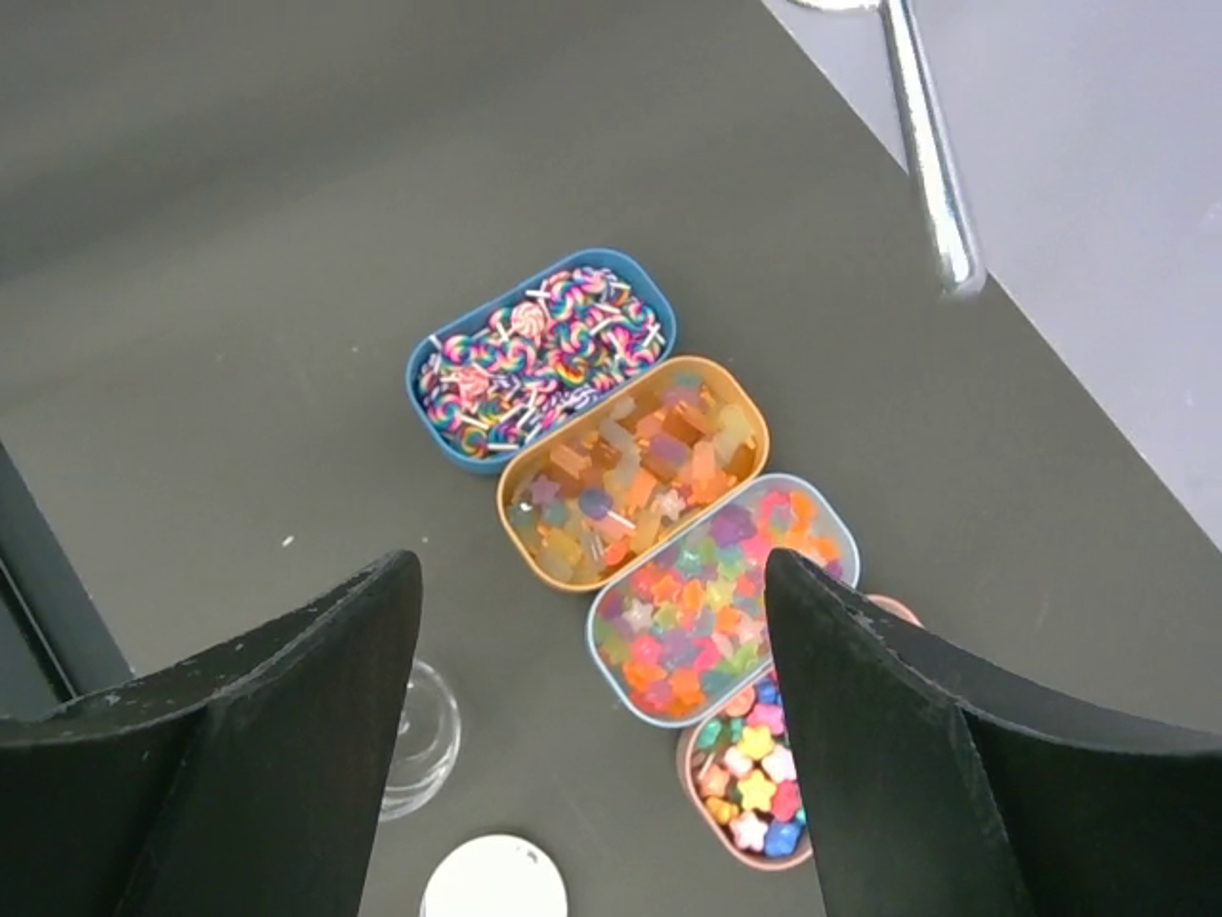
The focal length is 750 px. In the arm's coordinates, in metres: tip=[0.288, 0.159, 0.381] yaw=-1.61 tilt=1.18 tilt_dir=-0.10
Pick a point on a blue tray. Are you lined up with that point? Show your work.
Blue tray: pixel (613, 258)
Going straight down, the gripper lands at: (510, 656)
Error right in the image ≈ 0.060 m
Error up in the image ≈ 0.279 m
Image right, in the arm's axes = (cos(yaw), sin(yaw)) = (cos(-1.61), sin(-1.61)) = (-0.039, -0.999)
Image up, in the arm's axes = (-sin(yaw), cos(yaw)) = (0.999, -0.039)
Move = error right · image right + error up · image up = 0.060 · (-0.039, -0.999) + 0.279 · (0.999, -0.039) = (0.276, -0.071) m
Goal = tip + move = (0.288, 0.159) + (0.276, -0.071) = (0.564, 0.088) m
Distance to move = √(0.276² + (-0.071)²) = 0.285 m
Lined up (within 0.02 m)? 0.285 ≥ 0.02, so no
